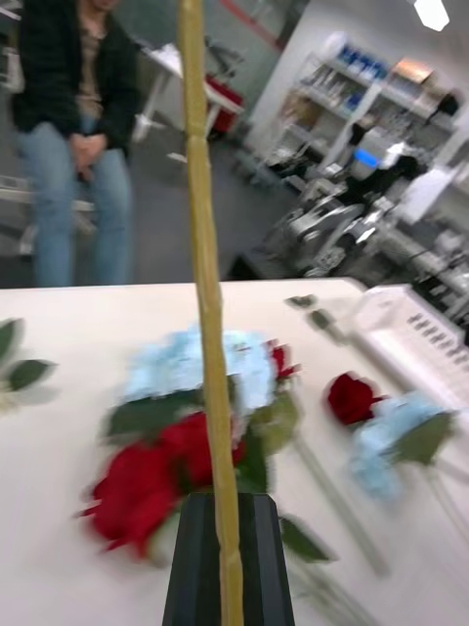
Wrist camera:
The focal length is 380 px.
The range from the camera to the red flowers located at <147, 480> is 29.2 cm.
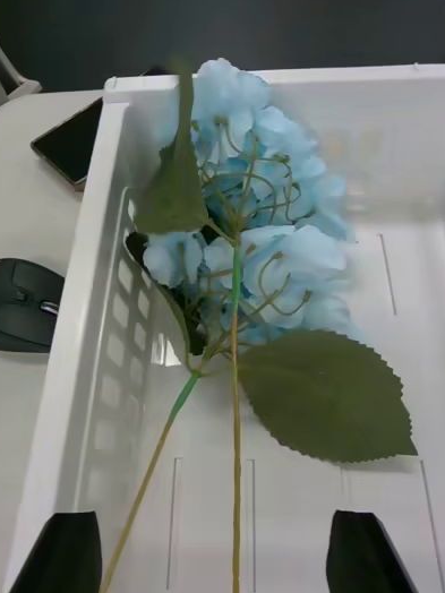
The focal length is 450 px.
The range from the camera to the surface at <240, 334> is 28.9 cm.
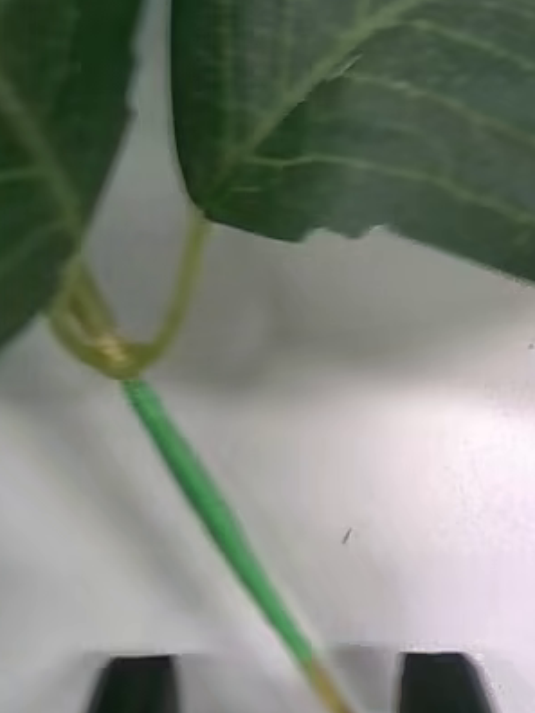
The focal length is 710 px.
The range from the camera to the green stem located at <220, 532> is 10.5 cm.
